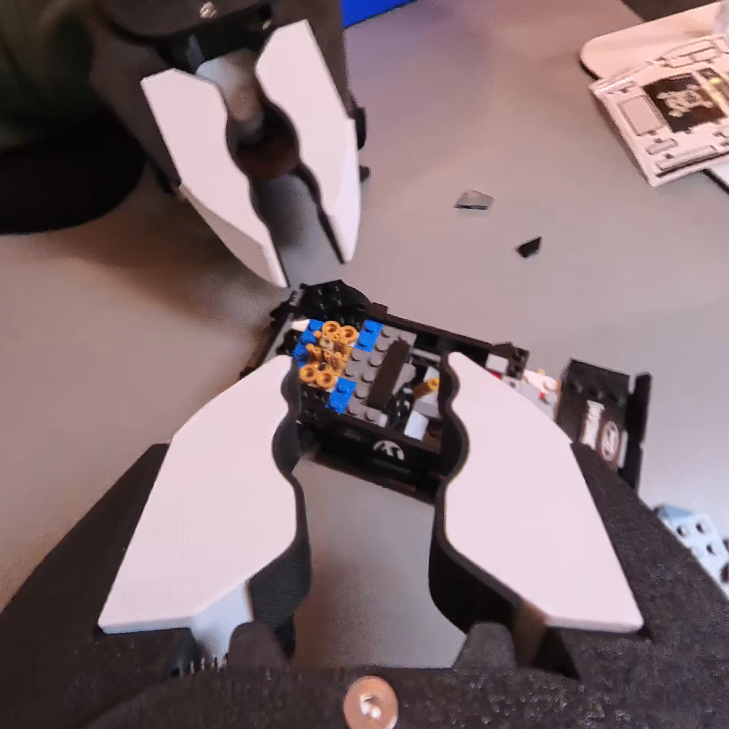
(1) From the camera, how far is the printed sheet @ (691,104) in centimetres?
Solution: Approximately 29.0 centimetres.
(2) Depth to point (538,35), please. Use centimetres.
Solution: Point (538,35) sits about 36.9 centimetres away.
(3) How far is point (559,500) from where the picture was taken in centimetres?
Solution: Approximately 7.8 centimetres.
(4) I need to know which is nearer the camera, point (456,372) or point (434,242).
Solution: Point (456,372), I think.
(5) How far from the camera would you say point (500,502) is in centimetres?
Solution: I'd estimate 7.8 centimetres.
